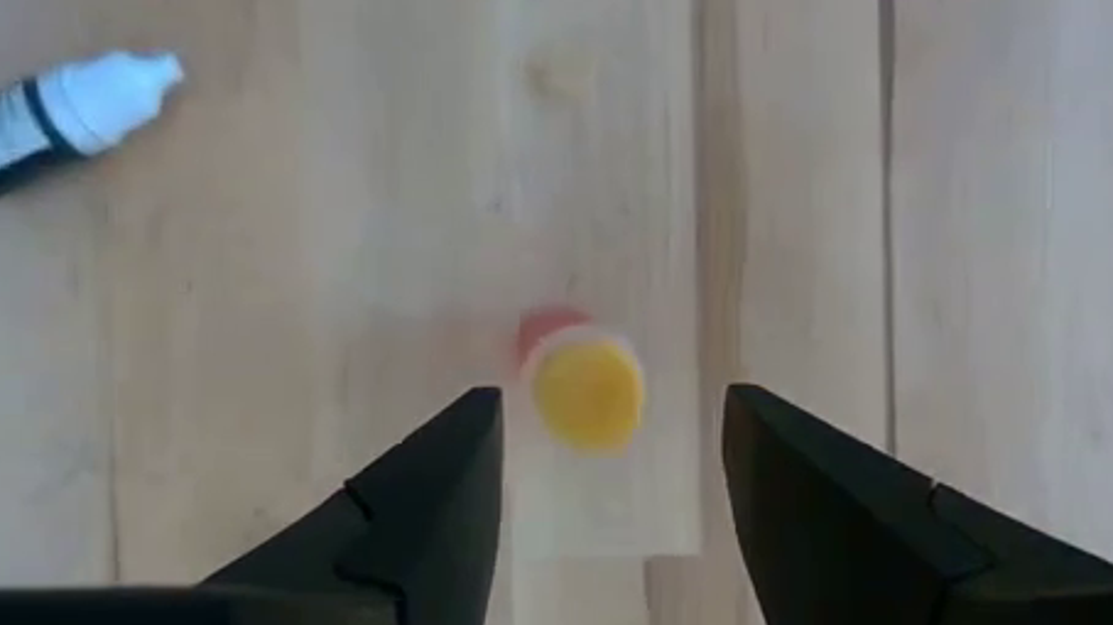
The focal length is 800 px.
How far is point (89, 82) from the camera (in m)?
0.160
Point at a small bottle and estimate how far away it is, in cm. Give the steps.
Location: (60, 116)
Edges: (42, 75), (77, 158)
Size in pixels = √((77 − 42)² + (158 − 75)²) = 90 px
Physical size ≈ 1.7 cm
Depth = focal length × physical size / size in pixels = 800 × 1.7 / 90 = 15.1 cm
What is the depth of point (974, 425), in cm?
18.6
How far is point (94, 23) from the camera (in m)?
0.174
